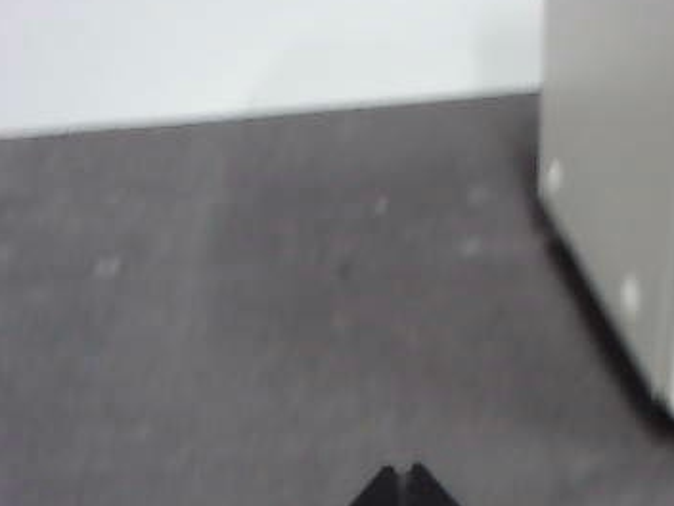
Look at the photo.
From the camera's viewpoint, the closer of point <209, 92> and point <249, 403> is point <249, 403>.
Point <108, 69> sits 0.738 m from the camera.
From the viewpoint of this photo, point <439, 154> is 0.649 m away.
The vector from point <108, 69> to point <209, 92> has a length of 0.082 m.
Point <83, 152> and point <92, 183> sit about 0.068 m from each other.
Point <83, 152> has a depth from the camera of 0.711 m.
